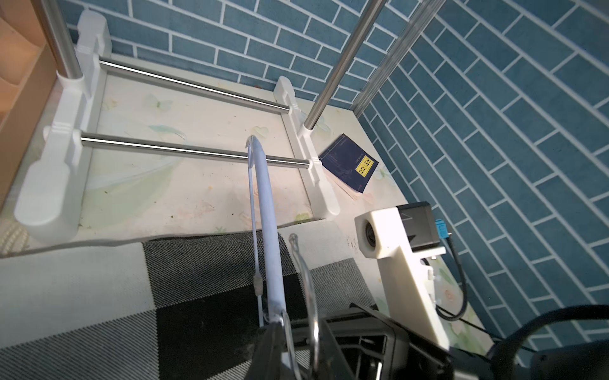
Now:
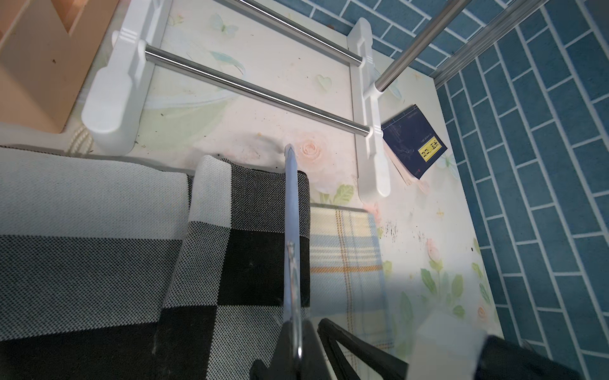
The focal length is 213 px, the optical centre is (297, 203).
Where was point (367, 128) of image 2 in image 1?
[307, 161]
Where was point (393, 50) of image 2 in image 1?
[314, 95]
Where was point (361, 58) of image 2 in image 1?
[288, 106]
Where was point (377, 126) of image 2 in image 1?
[315, 157]
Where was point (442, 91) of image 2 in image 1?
[363, 119]
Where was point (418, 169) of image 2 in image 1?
[360, 185]
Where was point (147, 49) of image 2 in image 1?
[83, 136]
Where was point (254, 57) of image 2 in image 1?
[192, 123]
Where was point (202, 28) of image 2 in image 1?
[137, 108]
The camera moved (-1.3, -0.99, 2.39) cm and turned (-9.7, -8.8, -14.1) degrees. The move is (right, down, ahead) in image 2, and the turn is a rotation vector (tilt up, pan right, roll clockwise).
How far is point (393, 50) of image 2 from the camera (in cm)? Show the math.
In image 1: (314, 95)
Lens distortion: small, but non-square pixels can throw off triangulation
Estimated depth ≈ 56.8 cm
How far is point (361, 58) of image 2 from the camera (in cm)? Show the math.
In image 1: (288, 106)
Lens distortion: small, but non-square pixels can throw off triangulation
Estimated depth ≈ 42.5 cm
